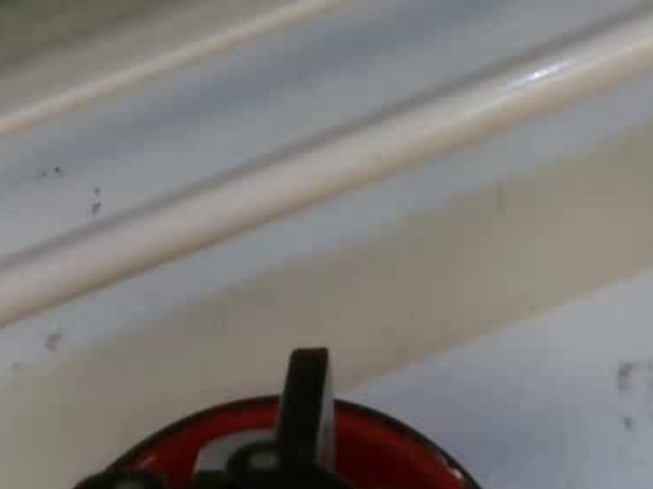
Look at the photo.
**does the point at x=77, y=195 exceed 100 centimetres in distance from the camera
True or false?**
False.

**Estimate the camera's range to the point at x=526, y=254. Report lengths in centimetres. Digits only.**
39.8

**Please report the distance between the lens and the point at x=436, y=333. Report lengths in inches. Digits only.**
15.4

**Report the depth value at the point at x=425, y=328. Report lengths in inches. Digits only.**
15.5

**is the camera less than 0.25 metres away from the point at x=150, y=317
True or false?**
False.

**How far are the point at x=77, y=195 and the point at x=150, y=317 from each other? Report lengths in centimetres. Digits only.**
7.4

